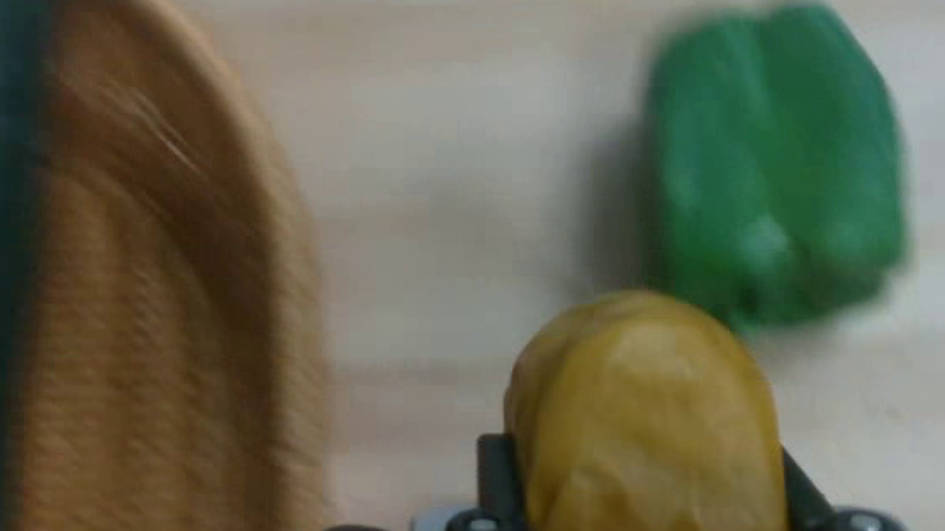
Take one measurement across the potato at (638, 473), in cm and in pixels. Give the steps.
True span ≈ 3.8 cm
Opposite edges: (522, 485), (782, 459)
Span in the image = √((782 - 522)² + (485 - 459)²) = 261 px
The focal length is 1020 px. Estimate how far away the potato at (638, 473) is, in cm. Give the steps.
Distance from the camera = focal length × true span / span in the image = 1020 × 3.8 / 261 = 14.9 cm
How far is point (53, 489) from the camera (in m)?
0.317
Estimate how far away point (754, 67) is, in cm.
29.4
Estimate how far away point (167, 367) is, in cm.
32.3
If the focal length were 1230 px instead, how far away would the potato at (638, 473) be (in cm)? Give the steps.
Distance from the camera = focal length × true span / span in the image = 1230 × 3.8 / 261 = 17.9 cm
